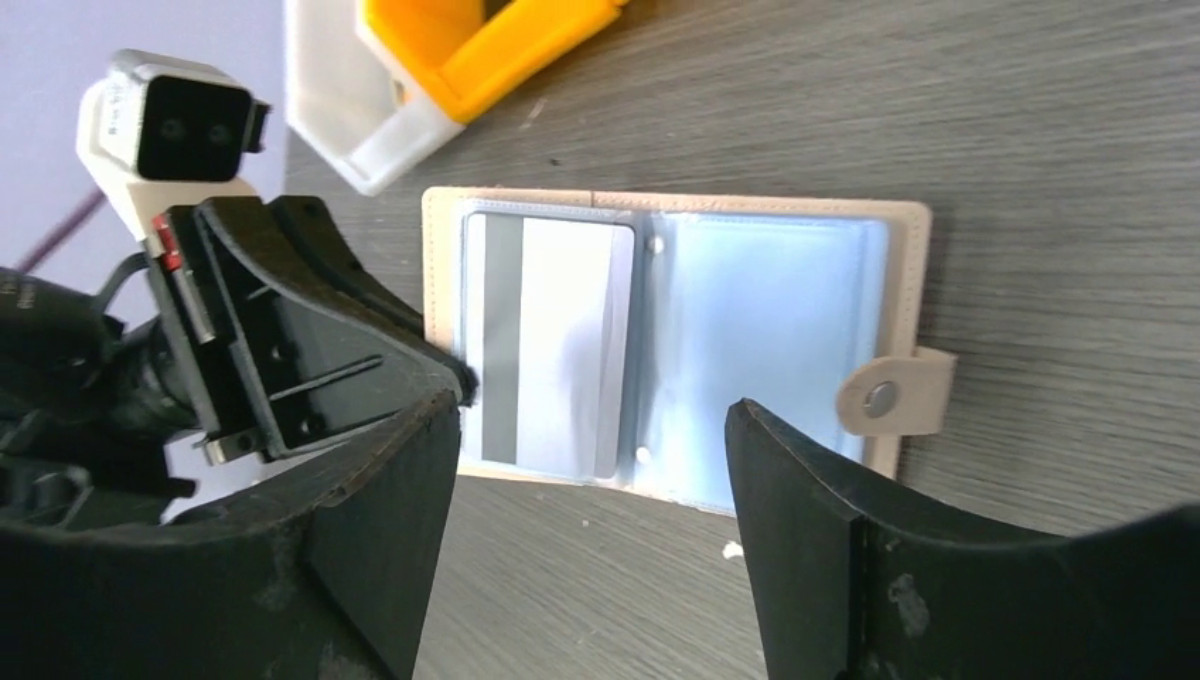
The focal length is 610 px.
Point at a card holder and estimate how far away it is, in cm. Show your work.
Pixel: (636, 308)
Edges: (434, 344), (953, 361)
Apparent size = sqrt((953 - 434)**2 + (361 - 344)**2) = 519 px
True size ~ 16.2 cm
Depth = focal length * true size / apparent size = 610 * 16.2 / 519 = 19.0 cm
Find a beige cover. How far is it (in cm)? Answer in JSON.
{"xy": [914, 367], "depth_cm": 16.4}
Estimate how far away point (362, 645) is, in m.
0.09
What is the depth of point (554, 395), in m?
0.21
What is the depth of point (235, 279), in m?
0.22
